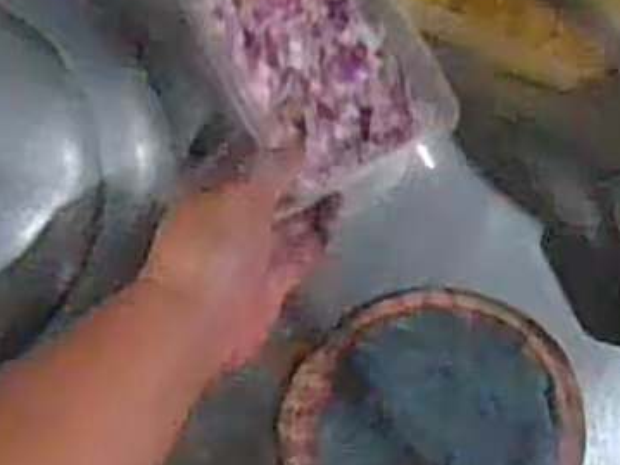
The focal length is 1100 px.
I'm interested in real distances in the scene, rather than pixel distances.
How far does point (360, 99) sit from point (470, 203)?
3.73 inches

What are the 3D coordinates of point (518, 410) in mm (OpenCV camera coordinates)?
(129, 110, 666)

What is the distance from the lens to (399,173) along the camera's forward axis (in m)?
0.695

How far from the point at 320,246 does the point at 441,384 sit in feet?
0.392

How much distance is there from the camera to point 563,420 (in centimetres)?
66.5

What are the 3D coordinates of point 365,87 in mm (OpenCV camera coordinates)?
(35, -89, 686)

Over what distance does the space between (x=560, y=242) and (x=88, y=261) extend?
0.942ft

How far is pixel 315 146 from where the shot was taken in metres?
0.695

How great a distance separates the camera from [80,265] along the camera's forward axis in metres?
0.664

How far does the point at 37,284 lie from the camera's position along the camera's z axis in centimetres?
65.5

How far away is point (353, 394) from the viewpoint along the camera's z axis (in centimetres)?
67.0

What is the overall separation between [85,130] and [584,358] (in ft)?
1.087

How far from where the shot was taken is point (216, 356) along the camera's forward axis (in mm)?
507

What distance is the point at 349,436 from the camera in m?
0.667

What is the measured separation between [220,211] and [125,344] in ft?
0.250

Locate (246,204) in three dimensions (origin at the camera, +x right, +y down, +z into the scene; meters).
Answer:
(-0.029, -0.012, 0.520)

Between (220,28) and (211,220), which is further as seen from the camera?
(220,28)

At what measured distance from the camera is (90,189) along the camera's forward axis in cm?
65.9

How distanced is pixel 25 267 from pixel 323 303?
0.176m

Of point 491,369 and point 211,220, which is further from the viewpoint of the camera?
point 491,369
